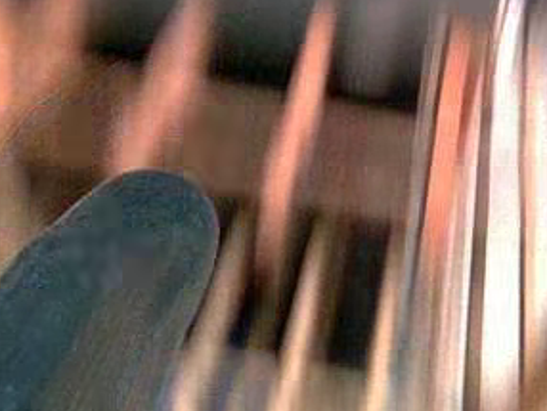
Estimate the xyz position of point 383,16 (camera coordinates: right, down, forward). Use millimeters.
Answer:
(36, -62, 252)

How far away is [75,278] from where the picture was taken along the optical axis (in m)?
0.072

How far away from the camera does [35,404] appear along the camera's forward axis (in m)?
0.063

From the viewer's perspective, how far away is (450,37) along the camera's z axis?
10.07 inches

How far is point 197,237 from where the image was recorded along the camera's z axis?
9.8 cm

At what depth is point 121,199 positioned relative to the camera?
0.089 metres

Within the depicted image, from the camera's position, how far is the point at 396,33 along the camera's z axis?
0.256 m

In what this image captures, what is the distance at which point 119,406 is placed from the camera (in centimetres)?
7.8

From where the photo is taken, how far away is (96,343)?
2.76 inches

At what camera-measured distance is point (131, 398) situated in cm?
8.1
